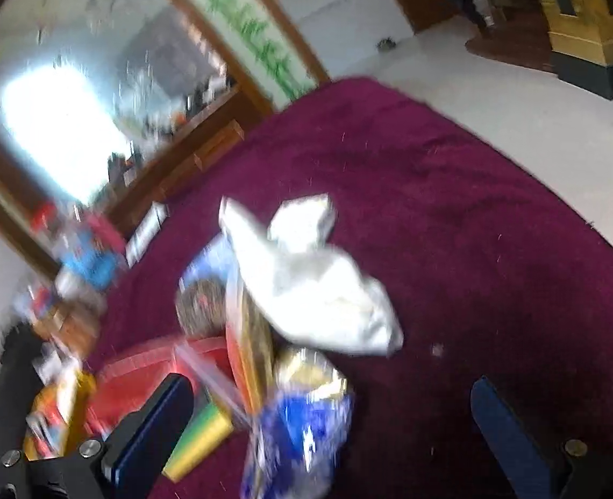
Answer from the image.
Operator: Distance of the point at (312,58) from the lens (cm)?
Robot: 112.8 centimeters
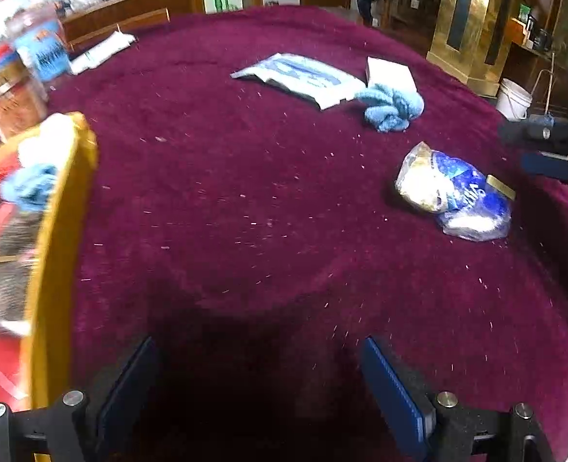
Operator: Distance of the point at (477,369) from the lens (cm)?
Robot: 12.8 centimeters
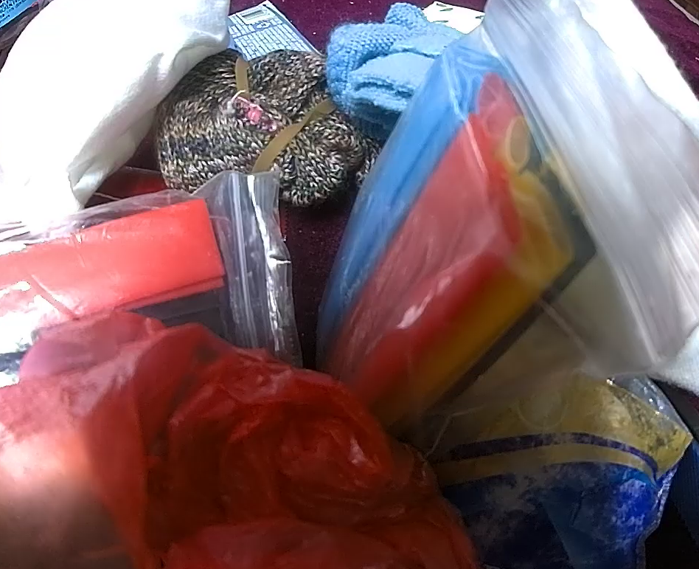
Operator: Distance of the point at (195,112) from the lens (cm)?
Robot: 11.1 centimeters
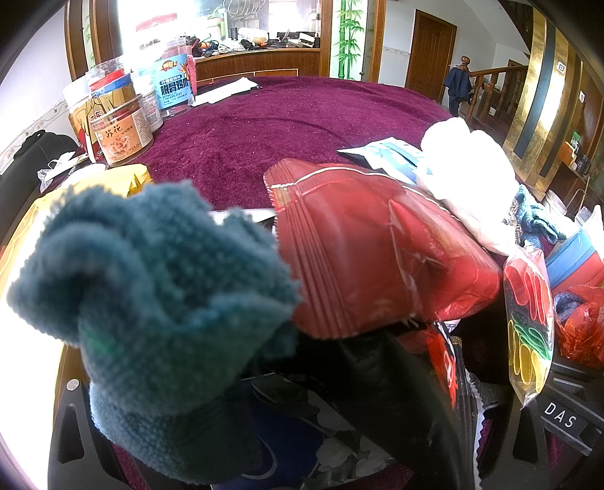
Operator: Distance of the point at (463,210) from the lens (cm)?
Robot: 8.3 centimeters
